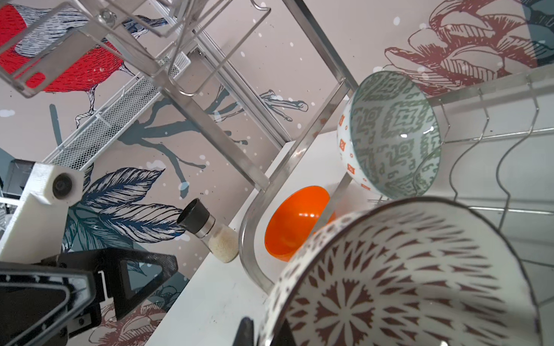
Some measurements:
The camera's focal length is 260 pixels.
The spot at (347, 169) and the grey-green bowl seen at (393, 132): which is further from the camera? The grey-green bowl seen at (393, 132) is farther.
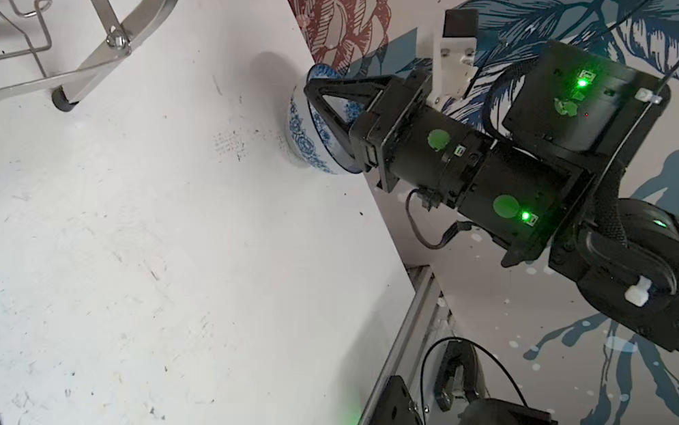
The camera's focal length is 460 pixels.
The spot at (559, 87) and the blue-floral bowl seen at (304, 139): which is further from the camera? The blue-floral bowl seen at (304, 139) is farther.
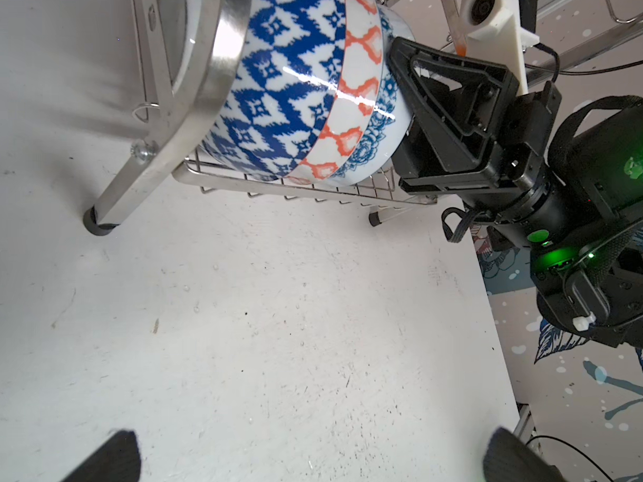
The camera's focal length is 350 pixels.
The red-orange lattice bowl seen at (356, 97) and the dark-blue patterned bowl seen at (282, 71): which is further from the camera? The red-orange lattice bowl is farther.
